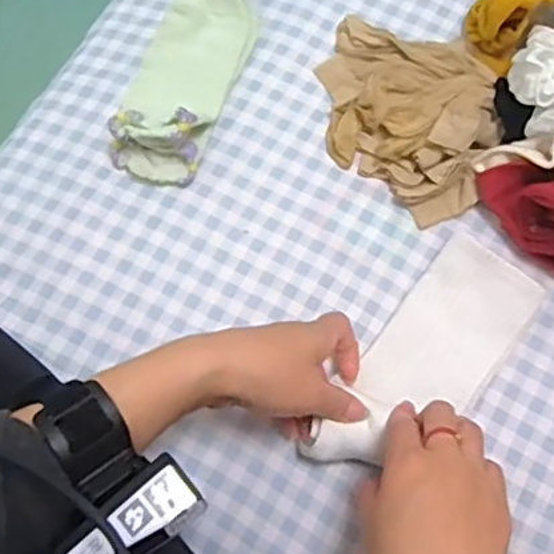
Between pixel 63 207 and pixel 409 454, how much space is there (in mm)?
308

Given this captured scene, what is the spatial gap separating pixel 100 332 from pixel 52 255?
0.223 feet

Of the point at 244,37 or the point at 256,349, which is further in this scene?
the point at 244,37

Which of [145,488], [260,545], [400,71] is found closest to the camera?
[145,488]

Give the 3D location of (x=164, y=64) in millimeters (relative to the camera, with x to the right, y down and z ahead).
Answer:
(-88, -166, 577)

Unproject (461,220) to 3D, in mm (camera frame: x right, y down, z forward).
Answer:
(138, -42, 553)

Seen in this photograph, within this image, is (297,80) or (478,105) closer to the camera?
(478,105)

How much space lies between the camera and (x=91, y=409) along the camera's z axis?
38.1 cm

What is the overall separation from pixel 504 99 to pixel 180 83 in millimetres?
246

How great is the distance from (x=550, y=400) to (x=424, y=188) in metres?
0.173

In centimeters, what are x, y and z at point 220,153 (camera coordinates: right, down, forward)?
(-4.3, -9.4, 56.5)

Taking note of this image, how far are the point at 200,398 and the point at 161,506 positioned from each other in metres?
0.057

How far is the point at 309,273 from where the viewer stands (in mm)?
544

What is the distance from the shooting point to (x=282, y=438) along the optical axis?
0.516 m

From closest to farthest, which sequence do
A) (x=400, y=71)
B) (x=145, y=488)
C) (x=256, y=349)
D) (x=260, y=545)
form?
(x=145, y=488), (x=256, y=349), (x=260, y=545), (x=400, y=71)

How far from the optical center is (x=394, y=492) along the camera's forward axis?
40.9 centimetres

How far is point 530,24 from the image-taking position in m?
0.537

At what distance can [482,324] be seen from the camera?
0.516 meters

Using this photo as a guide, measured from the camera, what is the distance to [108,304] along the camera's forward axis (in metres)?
0.537

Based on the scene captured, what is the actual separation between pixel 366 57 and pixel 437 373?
0.250 m

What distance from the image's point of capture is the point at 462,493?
0.404 metres

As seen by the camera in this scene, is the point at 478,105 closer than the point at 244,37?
Yes

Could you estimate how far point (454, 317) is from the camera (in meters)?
0.519
